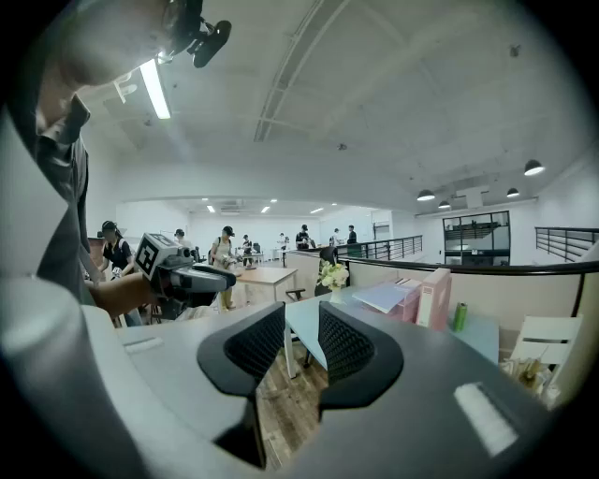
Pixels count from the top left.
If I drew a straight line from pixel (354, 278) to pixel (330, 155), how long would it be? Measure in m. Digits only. 3.08
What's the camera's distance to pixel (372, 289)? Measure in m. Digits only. 0.63
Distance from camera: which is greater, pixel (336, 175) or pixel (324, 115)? pixel (336, 175)
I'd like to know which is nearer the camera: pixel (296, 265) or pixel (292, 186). pixel (296, 265)
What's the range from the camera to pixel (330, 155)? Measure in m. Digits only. 3.25
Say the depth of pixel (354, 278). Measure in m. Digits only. 1.34
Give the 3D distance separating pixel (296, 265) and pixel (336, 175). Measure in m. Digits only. 2.45
